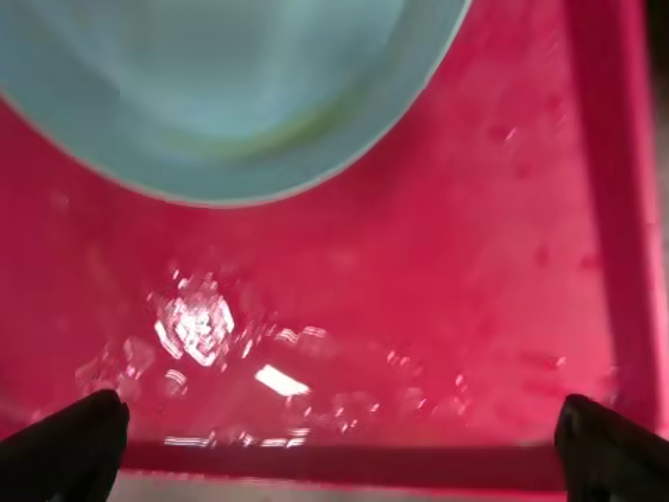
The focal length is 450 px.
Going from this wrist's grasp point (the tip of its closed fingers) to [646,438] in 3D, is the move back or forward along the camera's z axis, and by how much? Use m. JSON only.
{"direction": "back", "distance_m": 0.024}

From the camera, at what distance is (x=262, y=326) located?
20.6cm

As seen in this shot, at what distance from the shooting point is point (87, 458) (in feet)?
0.27

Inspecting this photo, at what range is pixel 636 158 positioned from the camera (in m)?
0.12

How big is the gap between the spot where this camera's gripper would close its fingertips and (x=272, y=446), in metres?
0.16

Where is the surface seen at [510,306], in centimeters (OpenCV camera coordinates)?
(6.4, 2.0, 16.2)

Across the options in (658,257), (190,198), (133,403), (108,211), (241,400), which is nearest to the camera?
(658,257)

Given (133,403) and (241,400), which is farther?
(133,403)

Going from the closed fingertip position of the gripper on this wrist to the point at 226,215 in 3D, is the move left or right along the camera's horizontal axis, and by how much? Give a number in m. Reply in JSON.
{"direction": "left", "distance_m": 0.045}

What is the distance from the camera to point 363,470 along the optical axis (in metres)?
0.21

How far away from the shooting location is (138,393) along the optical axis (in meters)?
0.26

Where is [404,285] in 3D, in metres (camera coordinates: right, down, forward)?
(0.027, 0.013, 0.173)

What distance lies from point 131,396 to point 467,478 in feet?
0.62

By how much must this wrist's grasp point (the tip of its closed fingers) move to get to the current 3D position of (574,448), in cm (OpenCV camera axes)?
(4.6, 0.4, -0.7)

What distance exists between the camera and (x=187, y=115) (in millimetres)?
172

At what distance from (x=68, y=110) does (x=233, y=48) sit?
0.227 ft

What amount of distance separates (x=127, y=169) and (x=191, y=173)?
0.02 metres

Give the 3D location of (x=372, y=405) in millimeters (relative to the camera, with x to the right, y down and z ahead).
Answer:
(17, 69, 204)

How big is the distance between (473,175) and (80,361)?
0.25 meters

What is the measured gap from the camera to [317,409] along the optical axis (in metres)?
0.22

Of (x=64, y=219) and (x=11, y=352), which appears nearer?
(x=64, y=219)

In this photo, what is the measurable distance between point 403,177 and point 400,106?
0.086ft

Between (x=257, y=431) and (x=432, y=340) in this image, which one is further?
(x=257, y=431)

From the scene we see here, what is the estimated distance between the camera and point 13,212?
0.23 meters

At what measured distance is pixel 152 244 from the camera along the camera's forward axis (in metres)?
0.21

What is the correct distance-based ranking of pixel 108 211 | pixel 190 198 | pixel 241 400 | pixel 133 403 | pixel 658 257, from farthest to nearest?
1. pixel 133 403
2. pixel 241 400
3. pixel 108 211
4. pixel 190 198
5. pixel 658 257

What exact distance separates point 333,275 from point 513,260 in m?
0.07
